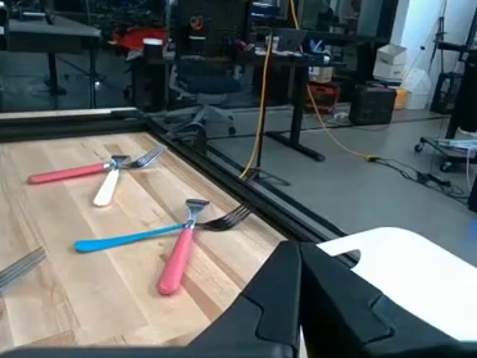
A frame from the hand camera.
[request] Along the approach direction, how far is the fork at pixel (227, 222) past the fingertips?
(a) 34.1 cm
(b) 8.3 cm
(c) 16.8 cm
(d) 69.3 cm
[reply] (a) 34.1 cm
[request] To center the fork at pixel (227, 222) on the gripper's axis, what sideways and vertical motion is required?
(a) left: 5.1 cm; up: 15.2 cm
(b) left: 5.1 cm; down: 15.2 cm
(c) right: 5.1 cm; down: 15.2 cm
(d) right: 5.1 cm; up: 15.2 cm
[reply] (b) left: 5.1 cm; down: 15.2 cm
